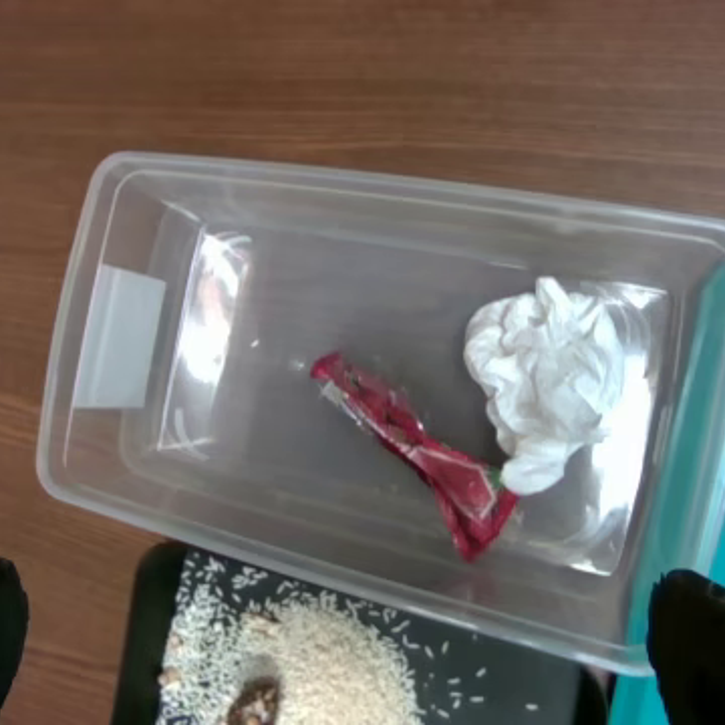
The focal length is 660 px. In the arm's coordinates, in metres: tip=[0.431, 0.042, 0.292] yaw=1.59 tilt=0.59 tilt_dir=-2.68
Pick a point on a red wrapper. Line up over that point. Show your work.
Red wrapper: at (474, 502)
Spot straight below the gripper: (474, 462)
Offset right in the image ≈ 0.000 m
Offset up in the image ≈ -0.022 m
Image right, in the arm's axes = (cos(yaw), sin(yaw)) = (cos(1.59), sin(1.59)) = (-0.019, 1.000)
Image up, in the arm's axes = (-sin(yaw), cos(yaw)) = (-1.000, -0.019)
Move = offset right × image right + offset up × image up = 0.000 × (-0.019, 1.000) + (-0.022) × (-1.000, -0.019) = (0.022, 0.000) m
New position = tip + move = (0.431, 0.042) + (0.022, 0.000) = (0.453, 0.042) m
Distance to move = √(0.022² + 0.000²) = 0.022 m
Lined up before the move (within 0.02 m)? 0.022 ≥ 0.02, so no
